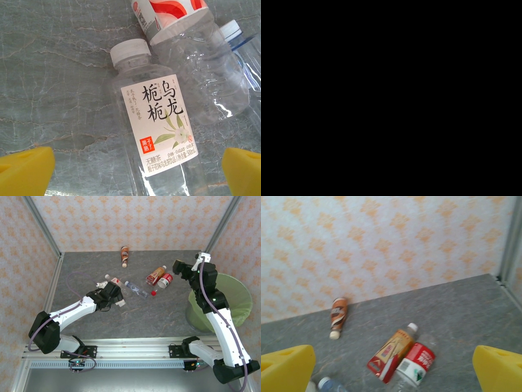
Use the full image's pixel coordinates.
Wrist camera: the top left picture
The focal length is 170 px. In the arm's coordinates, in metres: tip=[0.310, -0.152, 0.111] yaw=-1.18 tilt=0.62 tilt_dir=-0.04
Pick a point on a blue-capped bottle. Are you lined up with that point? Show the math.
Blue-capped bottle: at (254, 62)
Spot straight below the gripper: (113, 133)
Gap right in the picture ≈ 0.207 m
Gap up in the picture ≈ 0.093 m
Picture right, in the arm's axes = (cos(yaw), sin(yaw)) = (cos(-1.18), sin(-1.18)) = (0.381, -0.925)
Picture up, in the arm's axes = (-sin(yaw), cos(yaw)) = (0.925, 0.381)
Move = gap right * picture right + gap up * picture up = 0.207 * (0.381, -0.925) + 0.093 * (0.925, 0.381) = (0.165, -0.156) m
New position = tip + move = (0.310, -0.152) + (0.165, -0.156) = (0.475, -0.308) m
Length of the move = sqrt(0.165^2 + (-0.156)^2) = 0.227 m
Lined up (within 0.02 m)? 0.227 >= 0.02, so no
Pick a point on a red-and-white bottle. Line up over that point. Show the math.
Red-and-white bottle: at (181, 33)
Spot straight below the gripper: (113, 133)
Gap right in the picture ≈ 0.059 m
Gap up in the picture ≈ 0.100 m
Picture right, in the arm's axes = (cos(yaw), sin(yaw)) = (cos(-1.18), sin(-1.18)) = (0.381, -0.925)
Picture up, in the arm's axes = (-sin(yaw), cos(yaw)) = (0.925, 0.381)
Move = gap right * picture right + gap up * picture up = 0.059 * (0.381, -0.925) + 0.100 * (0.925, 0.381) = (0.115, -0.016) m
New position = tip + move = (0.310, -0.152) + (0.115, -0.016) = (0.425, -0.168) m
Length of the move = sqrt(0.115^2 + (-0.016)^2) = 0.116 m
Lined up to begin with (within 0.02 m)? 0.116 >= 0.02, so no
